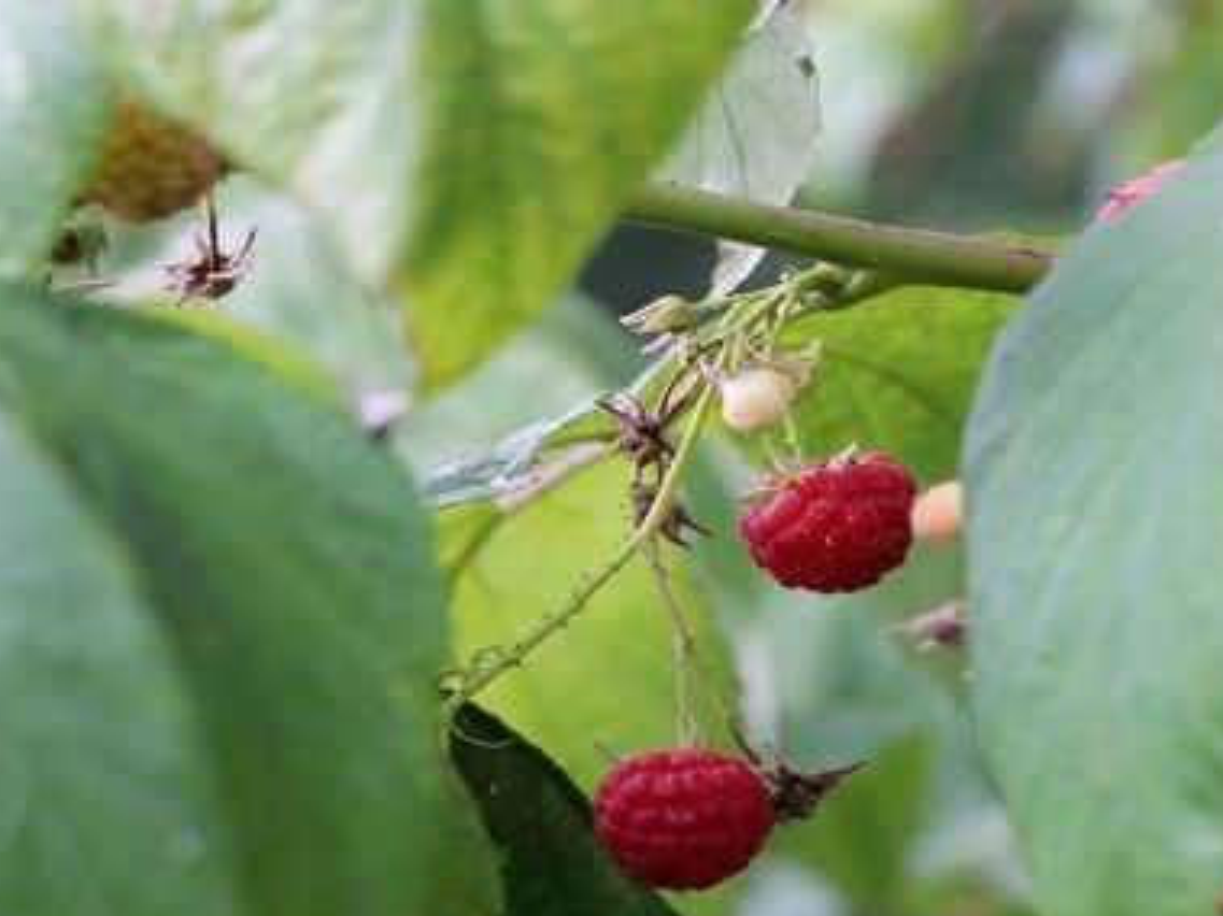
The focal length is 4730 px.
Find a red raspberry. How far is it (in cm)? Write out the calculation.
Pixel: (834, 524)
Edges: (750, 556), (914, 495)
Size in the image = √((914 − 750)² + (556 − 495)²) = 175 px
True size ≈ 1.8 cm
Distance from the camera = focal length × true size / size in the image = 4730 × 1.8 / 175 = 48.7 cm
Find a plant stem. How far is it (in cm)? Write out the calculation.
Pixel: (843, 240)
Edges: (630, 201), (1043, 275)
Size in the image = √((1043 − 630)² + (275 − 201)²) = 420 px
True size ≈ 4.2 cm
Distance from the camera = focal length × true size / size in the image = 4730 × 4.2 / 420 = 47.3 cm
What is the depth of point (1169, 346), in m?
0.389
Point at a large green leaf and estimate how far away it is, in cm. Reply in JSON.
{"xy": [1163, 540], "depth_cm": 37.7}
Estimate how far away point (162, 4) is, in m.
0.382
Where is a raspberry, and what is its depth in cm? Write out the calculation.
Pixel: (682, 817)
Edges: (595, 817), (772, 817)
Size in the image = 772 − 595 = 177 px
True size ≈ 1.9 cm
Distance from the camera = focal length × true size / size in the image = 4730 × 1.9 / 177 = 50.8 cm
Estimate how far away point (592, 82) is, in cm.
37.4
